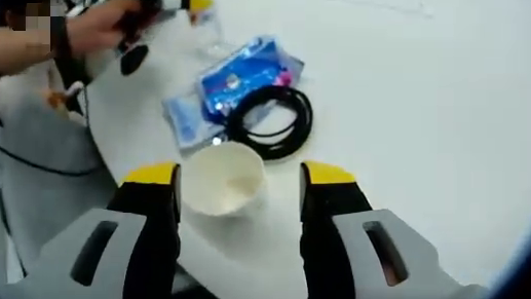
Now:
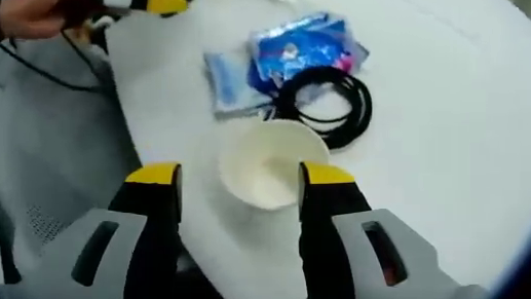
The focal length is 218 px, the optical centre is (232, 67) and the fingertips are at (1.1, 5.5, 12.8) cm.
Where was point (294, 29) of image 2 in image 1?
[232, 61]
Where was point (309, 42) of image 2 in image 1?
[248, 69]
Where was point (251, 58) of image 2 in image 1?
[200, 96]
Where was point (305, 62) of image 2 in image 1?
[248, 87]
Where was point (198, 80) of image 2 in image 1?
[162, 126]
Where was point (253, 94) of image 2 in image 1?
[208, 126]
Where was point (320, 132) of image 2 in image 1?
[270, 145]
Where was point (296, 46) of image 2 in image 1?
[237, 76]
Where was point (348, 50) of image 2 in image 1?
[285, 66]
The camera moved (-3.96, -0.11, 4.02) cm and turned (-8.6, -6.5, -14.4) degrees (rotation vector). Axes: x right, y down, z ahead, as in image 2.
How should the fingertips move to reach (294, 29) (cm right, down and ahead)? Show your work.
In image 1: (232, 61)
Lens distortion: too large to triangulate
Depth by eye ≈ 30.2 cm
Right of the camera ≈ 8.9 cm
Down from the camera ≈ -5.5 cm
From the fingertips = (right, down, depth) − fingertips = (8.9, -5.5, 30.2) − (1.1, 5.5, 12.8) = (7.8, -11.0, 17.4) cm
Would closing now pinch that exact spot? no
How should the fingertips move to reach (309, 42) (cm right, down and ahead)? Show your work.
In image 1: (248, 69)
Lens distortion: too large to triangulate
Depth by eye ≈ 27.6 cm
Right of the camera ≈ 10.2 cm
Down from the camera ≈ -3.3 cm
From the fingertips = (right, down, depth) − fingertips = (10.2, -3.3, 27.6) − (1.1, 5.5, 12.8) = (9.1, -8.8, 14.8) cm
Would closing now pinch that exact spot? no
